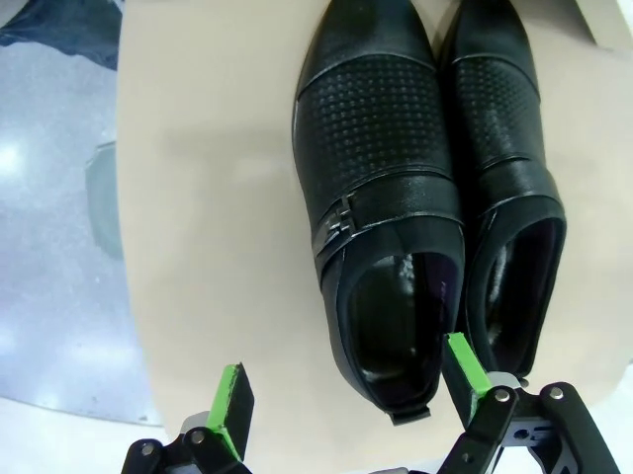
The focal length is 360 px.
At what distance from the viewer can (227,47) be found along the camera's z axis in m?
0.20

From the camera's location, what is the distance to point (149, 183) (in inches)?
8.70

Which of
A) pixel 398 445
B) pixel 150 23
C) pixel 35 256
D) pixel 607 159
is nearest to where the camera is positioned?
pixel 150 23

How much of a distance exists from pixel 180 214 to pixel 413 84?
171 mm

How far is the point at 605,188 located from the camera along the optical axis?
26.8 cm

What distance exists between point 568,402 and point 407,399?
4.74 inches

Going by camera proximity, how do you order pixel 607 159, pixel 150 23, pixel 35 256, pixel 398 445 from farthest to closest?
pixel 35 256 → pixel 398 445 → pixel 607 159 → pixel 150 23

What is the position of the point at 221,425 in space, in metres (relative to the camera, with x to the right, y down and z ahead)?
(-0.031, 0.051, 0.097)

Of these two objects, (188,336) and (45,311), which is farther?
(45,311)

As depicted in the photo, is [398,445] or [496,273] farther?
[398,445]

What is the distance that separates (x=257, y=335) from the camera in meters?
0.27

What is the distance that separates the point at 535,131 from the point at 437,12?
0.11 meters

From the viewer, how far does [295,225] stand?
0.24 meters

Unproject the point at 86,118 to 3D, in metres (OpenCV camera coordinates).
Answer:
(-0.755, -0.443, 0.905)

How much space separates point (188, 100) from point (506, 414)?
23.7cm

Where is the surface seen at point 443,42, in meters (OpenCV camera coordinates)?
(0.083, -0.149, 0.208)

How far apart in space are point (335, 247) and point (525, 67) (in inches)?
7.17

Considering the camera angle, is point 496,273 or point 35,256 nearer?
point 496,273

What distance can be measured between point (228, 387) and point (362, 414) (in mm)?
227

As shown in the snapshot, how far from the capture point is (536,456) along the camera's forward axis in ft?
0.28

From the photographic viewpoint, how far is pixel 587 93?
0.24 metres

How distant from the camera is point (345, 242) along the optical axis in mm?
171

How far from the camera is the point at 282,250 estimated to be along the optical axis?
0.25 metres
